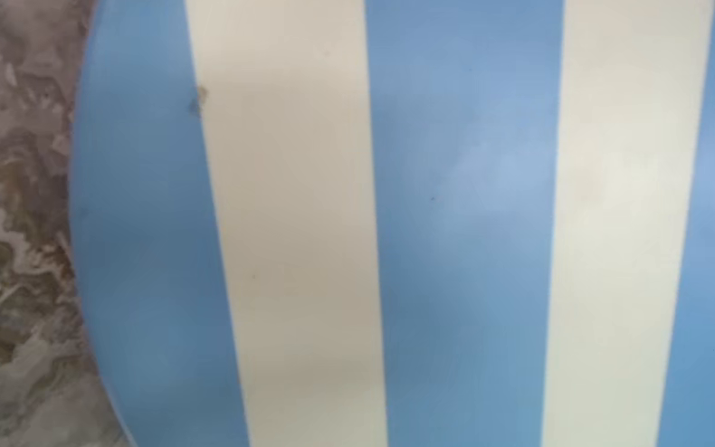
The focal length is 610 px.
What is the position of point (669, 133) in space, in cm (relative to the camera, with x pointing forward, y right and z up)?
(12.0, 5.8, 1.6)

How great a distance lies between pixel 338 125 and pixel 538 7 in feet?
0.126

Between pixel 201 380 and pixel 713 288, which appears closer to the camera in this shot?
pixel 201 380

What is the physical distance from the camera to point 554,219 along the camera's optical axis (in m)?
0.121

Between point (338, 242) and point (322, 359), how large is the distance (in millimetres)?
23

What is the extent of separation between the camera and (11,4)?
0.103 m

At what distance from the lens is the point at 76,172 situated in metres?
0.093

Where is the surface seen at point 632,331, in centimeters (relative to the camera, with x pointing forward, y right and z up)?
(13.6, 5.7, -2.1)

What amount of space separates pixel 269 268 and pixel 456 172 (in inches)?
1.48

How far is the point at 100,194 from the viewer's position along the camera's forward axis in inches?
3.75

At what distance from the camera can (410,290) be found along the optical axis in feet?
0.392

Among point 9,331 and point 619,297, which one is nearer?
point 9,331

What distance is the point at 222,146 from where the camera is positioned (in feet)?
0.329

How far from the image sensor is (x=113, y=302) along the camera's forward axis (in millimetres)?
102

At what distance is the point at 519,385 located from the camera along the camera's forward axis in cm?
13.3

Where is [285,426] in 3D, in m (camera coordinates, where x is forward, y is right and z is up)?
(0.123, -0.015, -0.037)

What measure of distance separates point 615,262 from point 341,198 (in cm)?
5.9

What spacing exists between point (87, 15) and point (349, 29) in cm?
5.2

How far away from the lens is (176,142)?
97 millimetres
